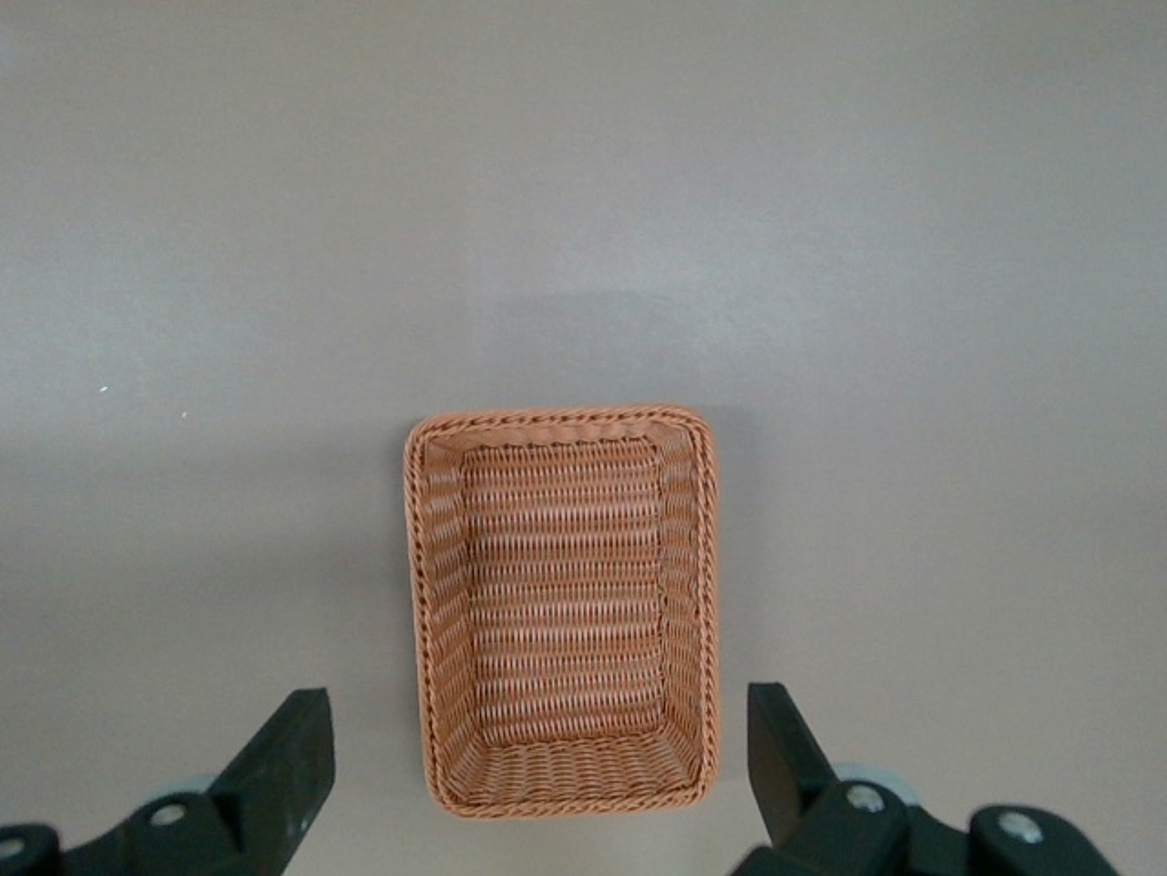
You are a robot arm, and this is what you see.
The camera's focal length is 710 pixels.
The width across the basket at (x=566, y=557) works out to 24.1cm.
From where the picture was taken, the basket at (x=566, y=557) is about 61.7cm away.
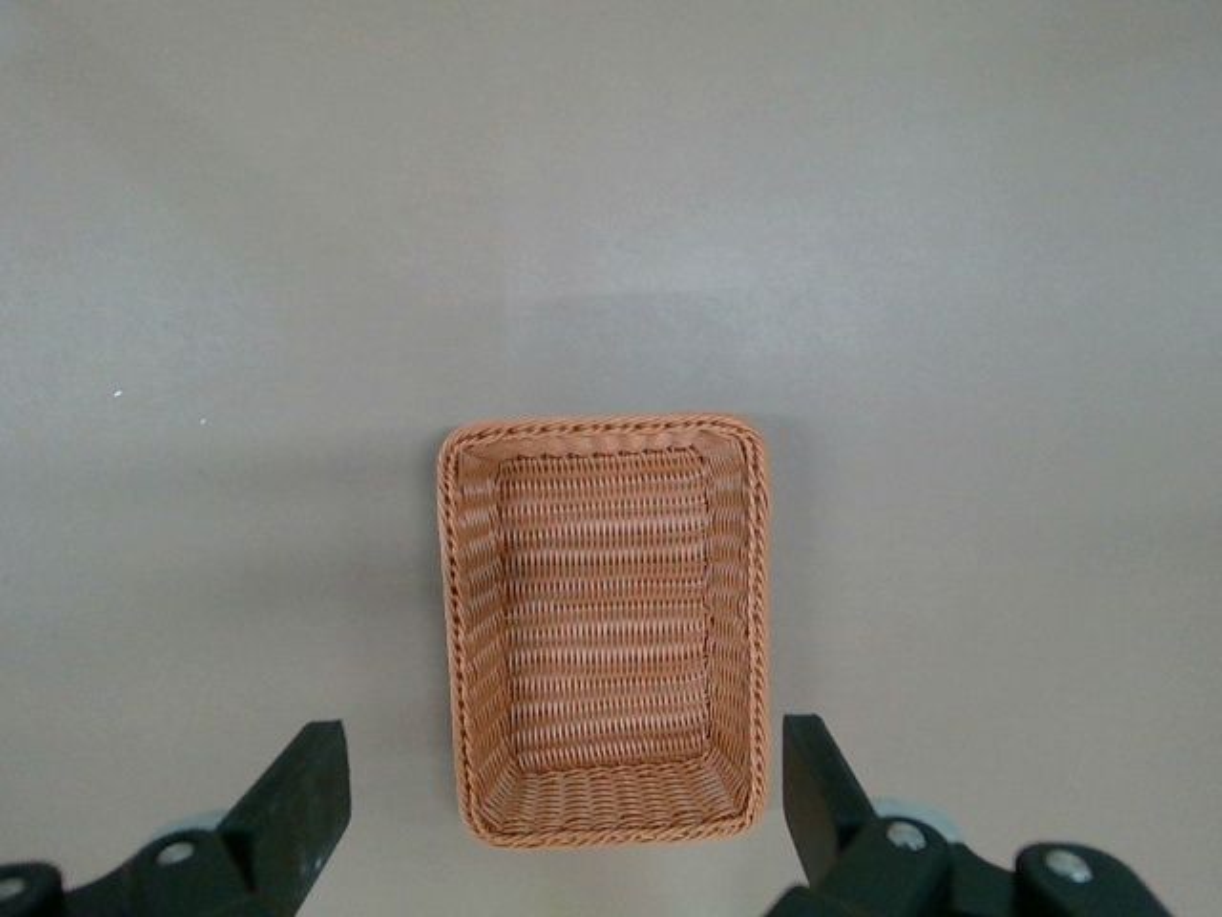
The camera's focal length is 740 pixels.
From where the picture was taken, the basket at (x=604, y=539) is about 60.7cm away.
